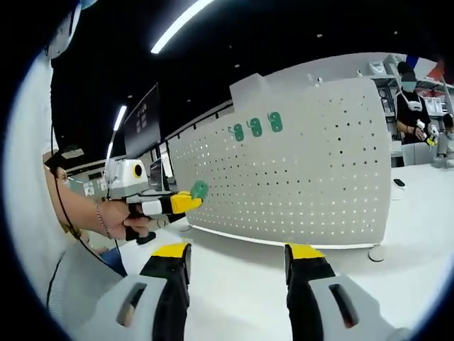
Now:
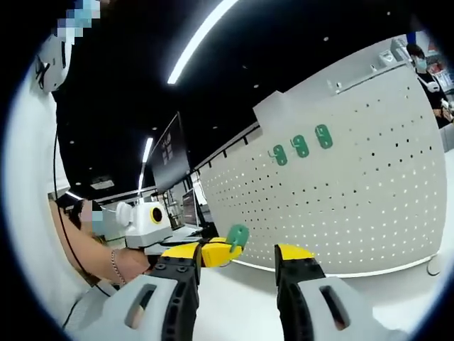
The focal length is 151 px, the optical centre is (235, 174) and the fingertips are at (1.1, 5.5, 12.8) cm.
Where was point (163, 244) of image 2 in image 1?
[141, 196]
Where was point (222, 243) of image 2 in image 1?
[186, 195]
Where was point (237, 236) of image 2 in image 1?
[199, 190]
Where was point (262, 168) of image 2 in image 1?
[222, 142]
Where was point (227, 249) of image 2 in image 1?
[189, 199]
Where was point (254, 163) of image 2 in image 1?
[217, 136]
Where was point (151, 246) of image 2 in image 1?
[132, 196]
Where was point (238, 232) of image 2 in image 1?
[200, 188]
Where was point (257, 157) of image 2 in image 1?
[220, 132]
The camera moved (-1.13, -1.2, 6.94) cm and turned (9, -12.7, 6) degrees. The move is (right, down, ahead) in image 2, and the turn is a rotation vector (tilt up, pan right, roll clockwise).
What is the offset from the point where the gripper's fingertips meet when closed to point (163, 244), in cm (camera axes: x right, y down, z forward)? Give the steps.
Same point in image 1: (141, 196)
Lens distortion: too large to triangulate
Depth by eye ≈ 19.4 cm
Right of the camera ≈ -11.1 cm
Down from the camera ≈ 10.8 cm
Offset = (right, down, depth) − fingertips = (-11.1, 10.8, 19.4) − (1.1, 5.5, 12.8) = (-12.2, 5.3, 6.6) cm
If I closed now, would that point be between the fingertips? no
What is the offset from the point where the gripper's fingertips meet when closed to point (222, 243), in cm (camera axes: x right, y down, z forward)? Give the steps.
Same point in image 1: (186, 195)
Lens distortion: too large to triangulate
Depth by eye ≈ 18.0 cm
Right of the camera ≈ -1.7 cm
Down from the camera ≈ 8.9 cm
Offset = (right, down, depth) − fingertips = (-1.7, 8.9, 18.0) − (1.1, 5.5, 12.8) = (-2.8, 3.4, 5.2) cm
If I closed now, would that point be between the fingertips? no
